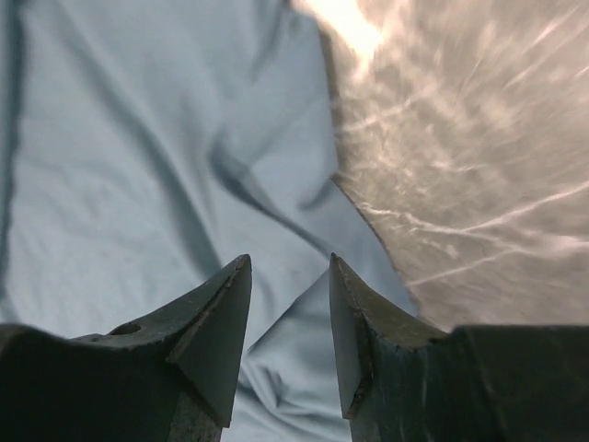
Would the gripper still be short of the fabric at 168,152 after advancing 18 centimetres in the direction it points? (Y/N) N
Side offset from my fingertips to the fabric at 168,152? left 0.080 metres
